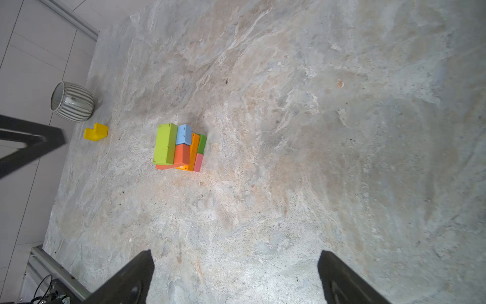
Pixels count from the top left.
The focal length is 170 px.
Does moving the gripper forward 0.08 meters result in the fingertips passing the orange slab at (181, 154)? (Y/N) N
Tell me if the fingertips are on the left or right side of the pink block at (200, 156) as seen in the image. right
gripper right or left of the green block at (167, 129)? right
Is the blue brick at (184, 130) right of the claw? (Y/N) N
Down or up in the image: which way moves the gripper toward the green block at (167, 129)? up
